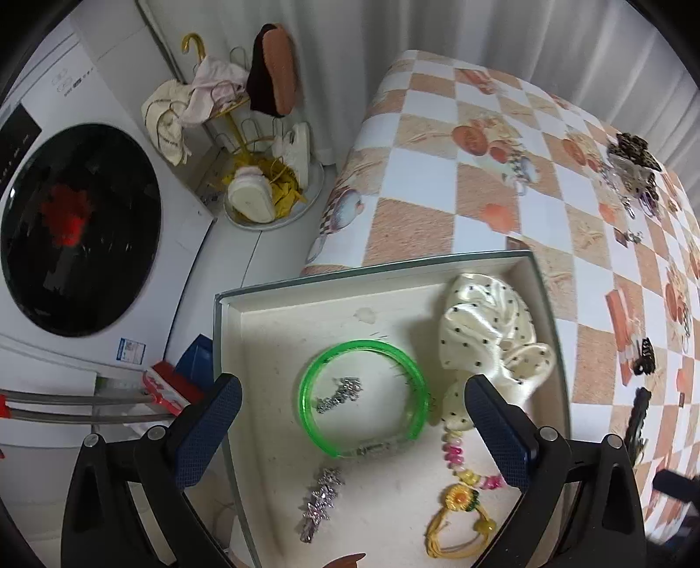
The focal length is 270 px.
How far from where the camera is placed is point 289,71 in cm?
44.8

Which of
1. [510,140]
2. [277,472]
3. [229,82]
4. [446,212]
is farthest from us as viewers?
[229,82]

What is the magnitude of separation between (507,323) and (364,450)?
0.383 ft

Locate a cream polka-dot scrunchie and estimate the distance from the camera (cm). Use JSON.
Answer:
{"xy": [490, 332], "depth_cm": 12.8}

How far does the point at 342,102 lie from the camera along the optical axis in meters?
0.610

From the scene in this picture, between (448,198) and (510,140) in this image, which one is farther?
(510,140)

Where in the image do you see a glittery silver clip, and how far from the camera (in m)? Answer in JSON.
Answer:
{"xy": [320, 503], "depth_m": 0.138}

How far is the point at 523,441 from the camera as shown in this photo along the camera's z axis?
0.201 ft

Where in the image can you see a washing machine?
(79, 227)

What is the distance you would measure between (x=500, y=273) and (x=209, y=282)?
2.888 feet

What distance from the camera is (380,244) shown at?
7.73 inches

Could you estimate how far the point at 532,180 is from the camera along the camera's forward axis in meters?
0.214

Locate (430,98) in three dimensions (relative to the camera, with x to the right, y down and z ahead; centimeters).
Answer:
(9.6, -24.7, 25.7)

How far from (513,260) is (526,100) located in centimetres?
34.1

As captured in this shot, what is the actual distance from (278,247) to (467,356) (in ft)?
2.652

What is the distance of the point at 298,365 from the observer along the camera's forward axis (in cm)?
17.0

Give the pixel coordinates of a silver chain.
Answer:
(339, 393)

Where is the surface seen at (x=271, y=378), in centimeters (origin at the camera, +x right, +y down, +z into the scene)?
(-5.4, 5.3, 16.8)

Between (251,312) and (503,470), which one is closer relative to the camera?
(503,470)

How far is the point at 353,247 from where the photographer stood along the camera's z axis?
0.647 ft

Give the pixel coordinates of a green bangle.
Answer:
[363, 398]

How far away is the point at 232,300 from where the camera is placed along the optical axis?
0.159 m

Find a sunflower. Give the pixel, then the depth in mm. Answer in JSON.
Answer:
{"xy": [460, 498], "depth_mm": 130}
